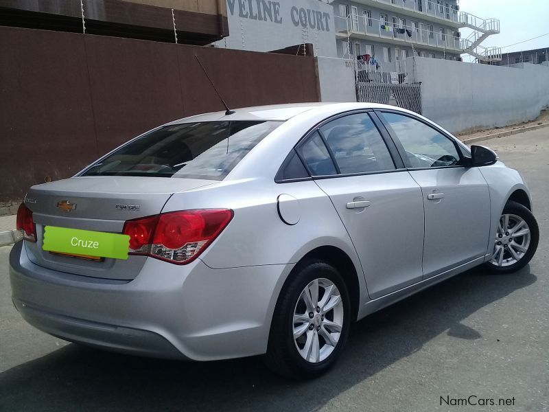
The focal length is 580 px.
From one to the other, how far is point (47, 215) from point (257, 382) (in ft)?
4.77

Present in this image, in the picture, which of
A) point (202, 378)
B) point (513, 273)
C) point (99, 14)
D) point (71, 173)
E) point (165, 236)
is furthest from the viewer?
point (99, 14)

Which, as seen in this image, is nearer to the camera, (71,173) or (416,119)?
(416,119)

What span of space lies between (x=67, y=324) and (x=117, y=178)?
825 mm

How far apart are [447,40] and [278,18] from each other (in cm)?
2807

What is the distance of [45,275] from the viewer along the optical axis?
3.02m

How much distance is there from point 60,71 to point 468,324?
9.49m

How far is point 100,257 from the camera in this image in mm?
2844

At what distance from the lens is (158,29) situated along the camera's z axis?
1527 centimetres

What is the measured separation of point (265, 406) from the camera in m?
2.96

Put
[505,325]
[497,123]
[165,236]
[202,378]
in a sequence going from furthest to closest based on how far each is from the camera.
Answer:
[497,123]
[505,325]
[202,378]
[165,236]

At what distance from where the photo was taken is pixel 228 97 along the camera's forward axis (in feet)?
48.0

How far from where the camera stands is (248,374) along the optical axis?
336 centimetres

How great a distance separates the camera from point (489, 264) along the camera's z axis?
505 cm

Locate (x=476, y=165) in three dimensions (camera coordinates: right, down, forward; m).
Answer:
(1.57, -0.32, 4.53)

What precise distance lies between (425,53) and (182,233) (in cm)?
4863

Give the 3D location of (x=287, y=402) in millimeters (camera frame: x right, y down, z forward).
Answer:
(65, 1008, 3002)

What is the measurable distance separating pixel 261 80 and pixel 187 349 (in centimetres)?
1348

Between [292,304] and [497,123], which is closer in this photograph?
[292,304]

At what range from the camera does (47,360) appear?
3.67 meters

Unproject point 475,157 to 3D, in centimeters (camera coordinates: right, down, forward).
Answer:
(156, -38, 453)

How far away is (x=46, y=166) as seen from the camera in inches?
426

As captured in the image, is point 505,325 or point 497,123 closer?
point 505,325
